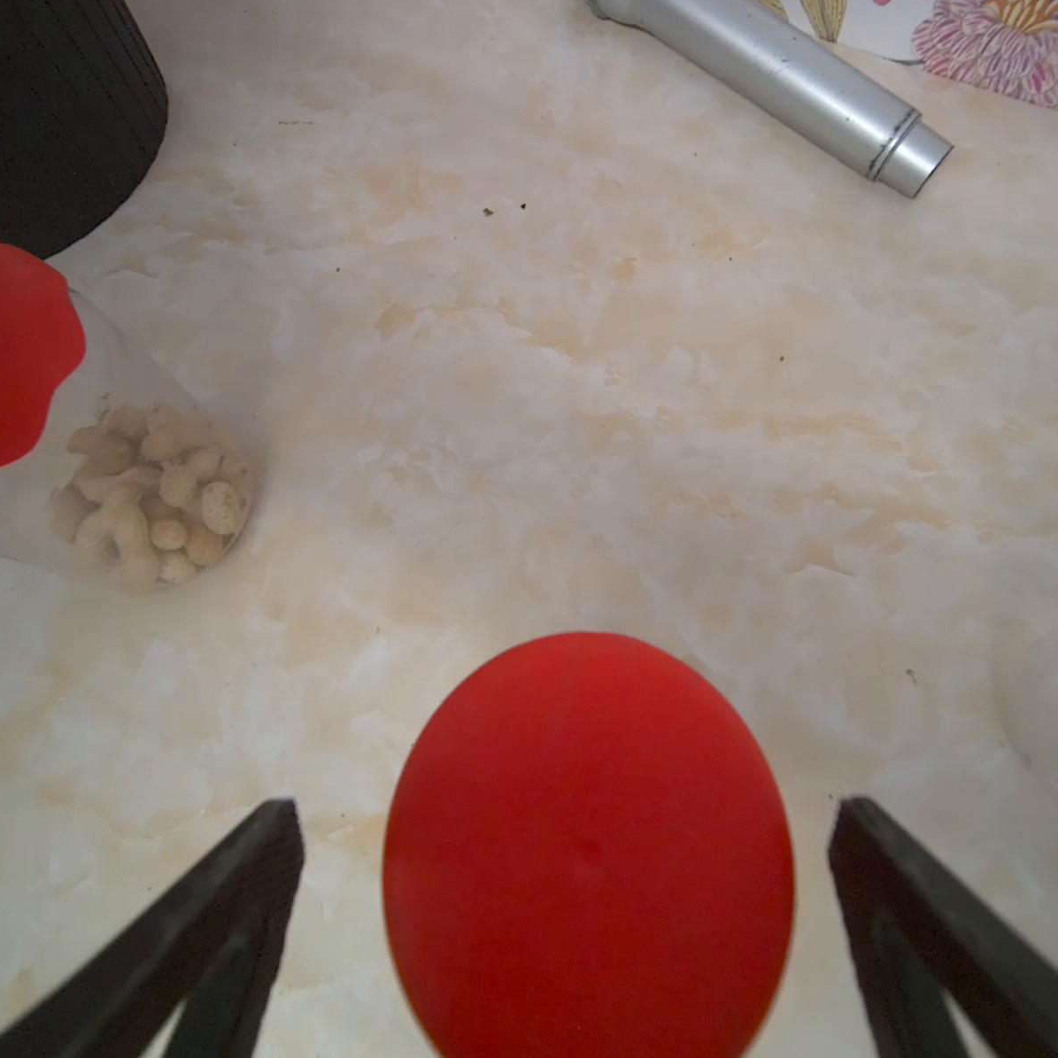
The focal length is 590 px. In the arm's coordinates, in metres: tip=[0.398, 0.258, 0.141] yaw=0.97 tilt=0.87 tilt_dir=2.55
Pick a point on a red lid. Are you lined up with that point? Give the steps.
Red lid: pixel (592, 871)
Where the gripper would land if lowered vertically: (567, 843)
Error right in the picture ≈ 0.004 m
Error up in the picture ≈ -0.002 m
Picture right, in the arm's axes = (cos(yaw), sin(yaw)) = (cos(0.97), sin(0.97)) = (0.565, 0.825)
Picture up, in the arm's axes = (-sin(yaw), cos(yaw)) = (-0.825, 0.565)
Move = error right * picture right + error up * picture up = 0.004 * (0.565, 0.825) + (-0.002) * (-0.825, 0.565) = (0.004, 0.002) m
Target = tip + move = (0.398, 0.258) + (0.004, 0.002) = (0.402, 0.260) m
Distance to move = sqrt(0.004^2 + 0.002^2) = 0.004 m
Lined up (within 0.02 m)? 0.004 < 0.02, so yes
